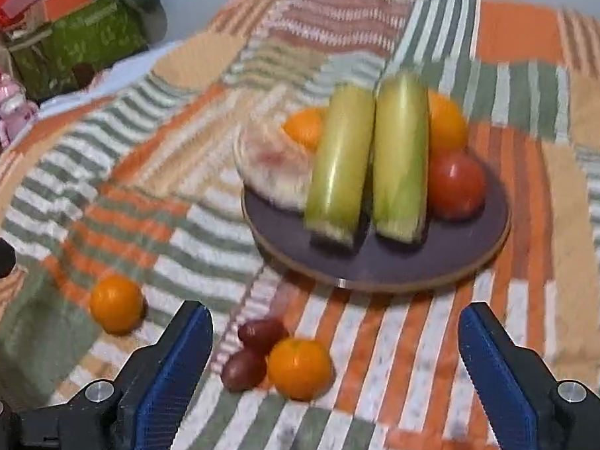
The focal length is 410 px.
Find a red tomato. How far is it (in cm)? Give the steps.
Pixel: (455, 185)
Opposite edges: (457, 151), (457, 222)
Apparent span = 222 − 151 = 71 px
Actual span ≈ 4.9 cm
Distance from the camera = focal length × actual span / apparent span = 410 × 4.9 / 71 = 28.3 cm
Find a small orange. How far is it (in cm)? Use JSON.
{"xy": [300, 368], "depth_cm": 19.4}
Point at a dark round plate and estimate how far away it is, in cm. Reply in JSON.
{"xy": [378, 263], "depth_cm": 25.4}
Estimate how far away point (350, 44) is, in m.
0.504
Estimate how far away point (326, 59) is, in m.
0.490
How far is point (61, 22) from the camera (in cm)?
110.9
